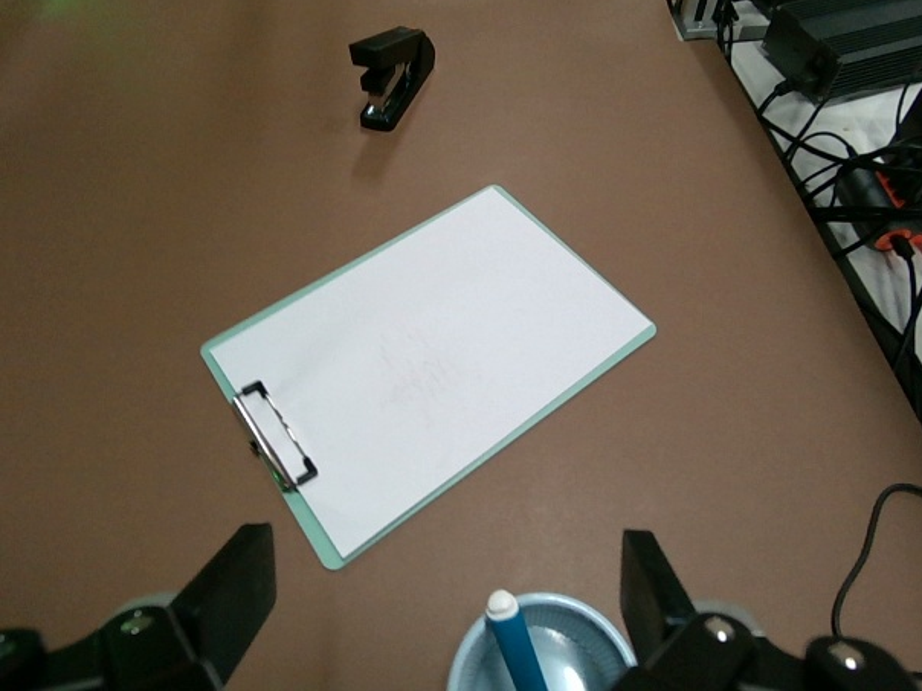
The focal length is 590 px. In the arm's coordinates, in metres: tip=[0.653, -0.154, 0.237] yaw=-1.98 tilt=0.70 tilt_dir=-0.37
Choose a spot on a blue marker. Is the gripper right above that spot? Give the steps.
Blue marker: pixel (504, 615)
Spot straight below the gripper: (478, 614)
Gap right in the picture ≈ 0.013 m
Gap up in the picture ≈ -0.004 m
Picture right, in the arm's axes = (cos(yaw), sin(yaw)) = (cos(-1.98), sin(-1.98)) = (-0.398, -0.917)
Picture up, in the arm's axes = (-sin(yaw), cos(yaw)) = (0.917, -0.398)
Move = gap right × picture right + gap up × picture up = 0.013 × (-0.398, -0.917) + (-0.004) × (0.917, -0.398) = (-0.009, -0.010) m
New position = tip + move = (0.653, -0.154) + (-0.009, -0.010) = (0.644, -0.164) m
Length of the move = √((-0.009)² + (-0.010)²) = 0.013 m
Lined up (within 0.02 m)? 0.013 < 0.02, so yes
